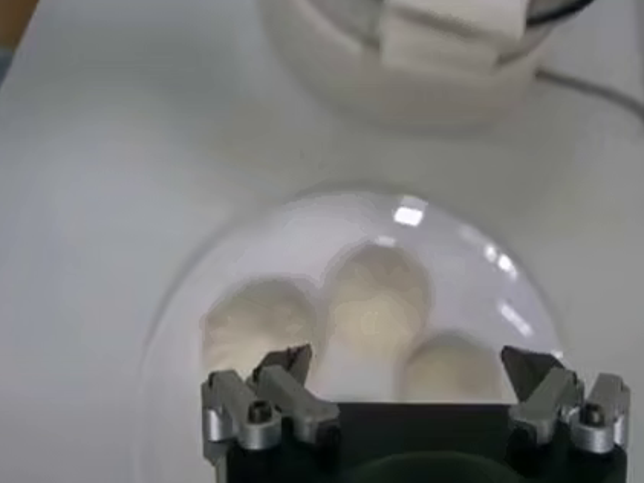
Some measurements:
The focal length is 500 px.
Depth of the spot at pixel [507, 260] from the viewer? Use mm.
Maybe 397 mm.
Depth of the plate at [502, 285] from the viewer? Use mm.
Maybe 391 mm.
Depth of the spot at pixel [205, 74] from the viewer? Use mm.
Maybe 427 mm.
Depth of the spot at pixel [351, 265] from the viewer? Use mm.
Maybe 386 mm.
Depth of the spot at pixel [566, 216] from the viewer? Use mm.
Maybe 414 mm.
Depth of the spot at pixel [341, 393] from the viewer? Use mm.
Maybe 363 mm.
Not the pixel distance, the real one: how far is the plate at [502, 285] from the spot at pixel [507, 260]? Use mm.
21 mm or so.
